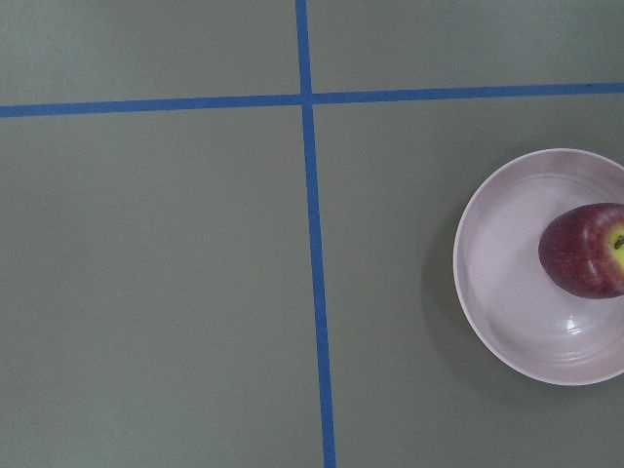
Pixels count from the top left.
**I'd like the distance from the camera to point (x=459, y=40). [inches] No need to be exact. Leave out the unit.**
16

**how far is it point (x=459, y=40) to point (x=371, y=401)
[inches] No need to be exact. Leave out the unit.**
13

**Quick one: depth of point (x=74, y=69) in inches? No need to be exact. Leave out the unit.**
16

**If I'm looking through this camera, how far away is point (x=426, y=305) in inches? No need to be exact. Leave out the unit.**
16

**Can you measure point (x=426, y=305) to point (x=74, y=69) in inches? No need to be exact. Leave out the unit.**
15

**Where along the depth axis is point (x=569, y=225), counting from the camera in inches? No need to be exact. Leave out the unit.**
14

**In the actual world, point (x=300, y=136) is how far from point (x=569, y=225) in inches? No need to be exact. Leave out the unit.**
9

